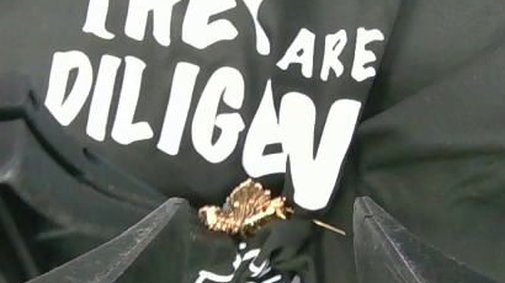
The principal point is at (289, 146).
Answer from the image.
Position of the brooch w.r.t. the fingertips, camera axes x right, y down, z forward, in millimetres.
(-13, 6, 58)

